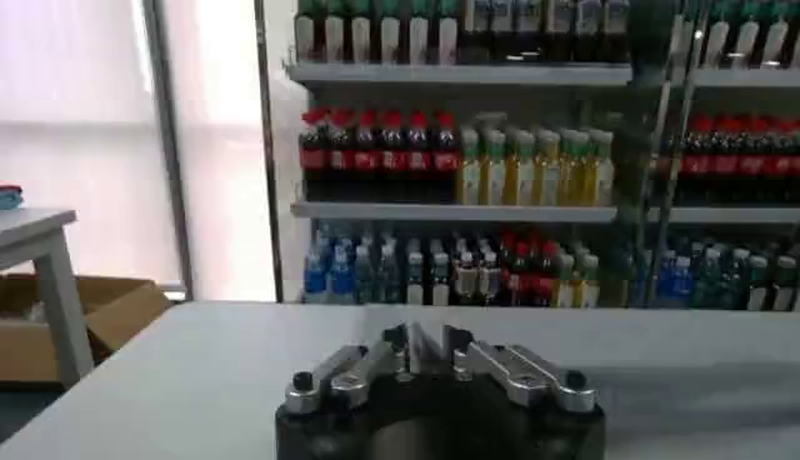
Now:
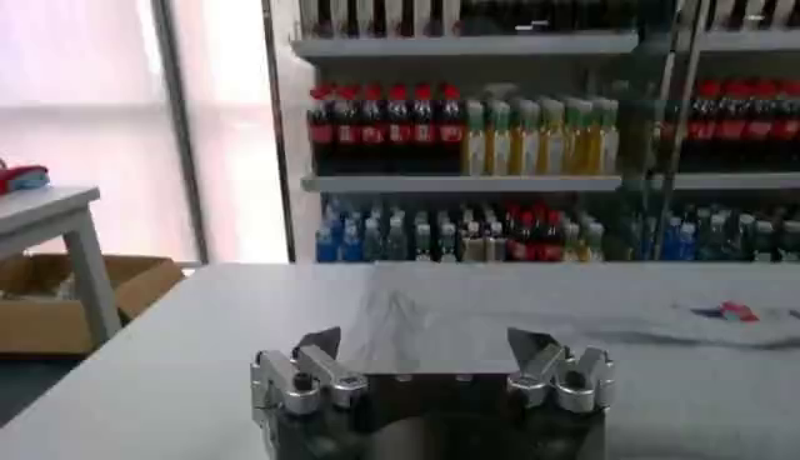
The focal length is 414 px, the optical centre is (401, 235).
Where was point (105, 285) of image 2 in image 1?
[76, 311]
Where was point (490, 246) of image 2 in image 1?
[484, 277]
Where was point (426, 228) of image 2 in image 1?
[419, 256]
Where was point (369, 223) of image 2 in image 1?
[360, 250]
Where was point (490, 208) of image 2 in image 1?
[484, 237]
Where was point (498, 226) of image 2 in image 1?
[492, 256]
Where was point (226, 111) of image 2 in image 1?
[217, 133]
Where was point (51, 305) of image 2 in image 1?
[20, 328]
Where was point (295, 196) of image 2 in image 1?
[284, 221]
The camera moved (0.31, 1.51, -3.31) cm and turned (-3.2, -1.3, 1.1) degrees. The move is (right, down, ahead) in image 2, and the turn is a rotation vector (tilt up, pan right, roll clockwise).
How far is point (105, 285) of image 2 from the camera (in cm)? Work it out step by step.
Match in image 1: (76, 311)
Lens distortion: small
Without the rotation = (76, 311) rotated by (3.2, 1.3, -1.1) degrees = (95, 292)
Shift in x = 95 - 105 = -10 px
Pixels from centre = 95 - 401 = -306 px
Depth = (focal length * move right - pixels from centre * move ahead) / shift = (414 * 0.31 - (-306) * (-3.31)) / (-10) = (128.34 - 1012.86) / (-10) = -884.52 / (-10) = 88.5 cm
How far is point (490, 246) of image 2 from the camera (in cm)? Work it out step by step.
Match in image 1: (484, 277)
Lens distortion: small
Without the rotation = (484, 277) rotated by (3.2, 1.3, -1.1) degrees = (494, 252)
Shift in y = 252 - 246 = 6 px, too small to triangulate
Depth: about 120.6 cm
